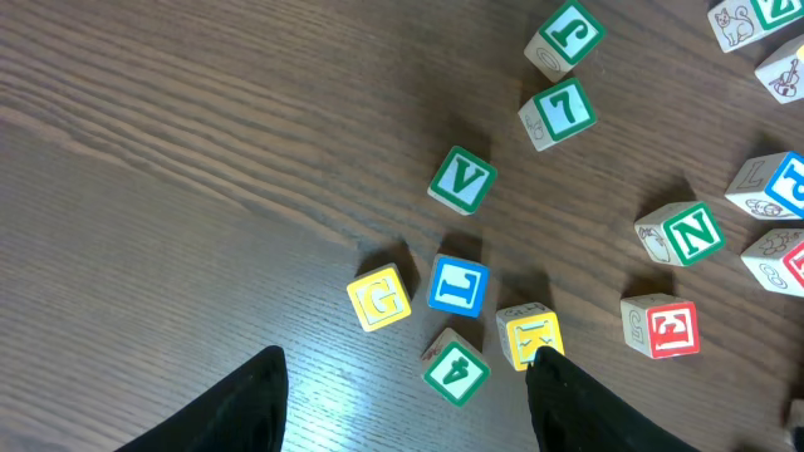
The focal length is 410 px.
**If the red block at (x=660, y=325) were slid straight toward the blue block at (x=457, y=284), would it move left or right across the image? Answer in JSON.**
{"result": "left"}

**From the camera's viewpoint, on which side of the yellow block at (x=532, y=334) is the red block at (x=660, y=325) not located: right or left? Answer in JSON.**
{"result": "left"}

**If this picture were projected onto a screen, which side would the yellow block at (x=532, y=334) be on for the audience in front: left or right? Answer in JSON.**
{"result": "right"}

